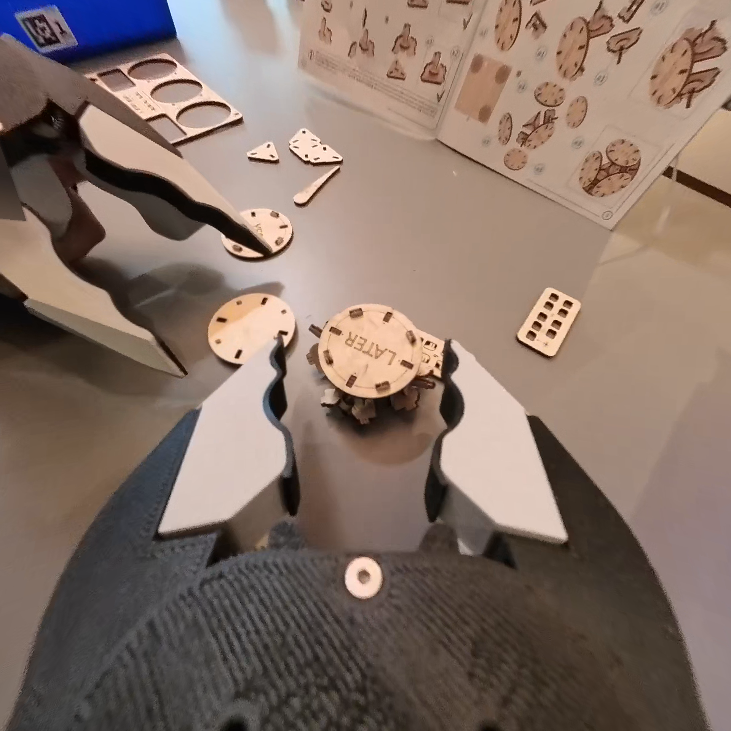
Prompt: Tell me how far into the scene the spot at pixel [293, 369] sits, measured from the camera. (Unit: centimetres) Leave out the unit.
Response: 18.4

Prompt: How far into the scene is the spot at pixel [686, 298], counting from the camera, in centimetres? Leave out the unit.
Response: 21.6

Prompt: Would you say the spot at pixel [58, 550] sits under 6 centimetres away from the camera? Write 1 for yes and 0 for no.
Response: 0

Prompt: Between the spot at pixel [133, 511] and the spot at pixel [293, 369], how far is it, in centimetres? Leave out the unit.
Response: 12.4

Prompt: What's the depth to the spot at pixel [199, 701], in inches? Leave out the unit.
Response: 1.5

